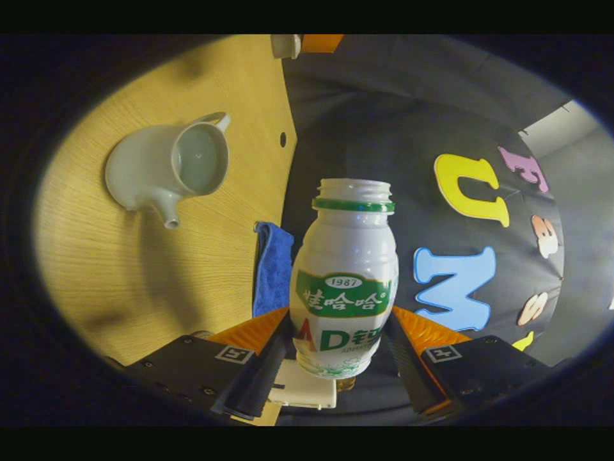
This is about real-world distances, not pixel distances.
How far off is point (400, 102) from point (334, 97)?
9.26 inches

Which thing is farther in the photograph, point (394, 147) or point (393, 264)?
point (394, 147)

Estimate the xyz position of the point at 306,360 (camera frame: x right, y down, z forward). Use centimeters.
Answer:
(-0.3, 9.4, 11.1)

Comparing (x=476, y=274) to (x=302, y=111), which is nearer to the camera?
(x=476, y=274)

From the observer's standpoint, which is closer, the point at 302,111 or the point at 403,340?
the point at 403,340

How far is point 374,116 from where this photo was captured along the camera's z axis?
584 mm

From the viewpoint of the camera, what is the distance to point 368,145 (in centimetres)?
57.5

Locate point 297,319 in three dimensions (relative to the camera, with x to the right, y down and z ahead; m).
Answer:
(-0.006, 0.055, 0.106)

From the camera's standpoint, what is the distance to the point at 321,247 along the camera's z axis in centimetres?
9.5

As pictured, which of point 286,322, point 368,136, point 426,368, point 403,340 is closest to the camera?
point 426,368

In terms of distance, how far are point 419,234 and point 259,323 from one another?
0.475 meters

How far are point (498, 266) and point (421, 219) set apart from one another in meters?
0.297

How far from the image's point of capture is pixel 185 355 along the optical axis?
62 millimetres

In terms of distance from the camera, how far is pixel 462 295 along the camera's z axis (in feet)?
1.344

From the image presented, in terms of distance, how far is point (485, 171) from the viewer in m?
0.485

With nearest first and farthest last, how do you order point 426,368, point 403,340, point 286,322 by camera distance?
point 426,368 → point 403,340 → point 286,322

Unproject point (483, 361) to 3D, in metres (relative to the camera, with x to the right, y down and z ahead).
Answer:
(0.068, 0.057, 0.044)

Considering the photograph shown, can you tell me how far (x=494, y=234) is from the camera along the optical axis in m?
0.435

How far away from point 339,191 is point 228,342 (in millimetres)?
99

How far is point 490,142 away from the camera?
0.498 metres

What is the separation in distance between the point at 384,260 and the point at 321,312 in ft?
0.138

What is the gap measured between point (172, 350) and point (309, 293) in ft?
0.248

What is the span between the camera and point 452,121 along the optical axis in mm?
536
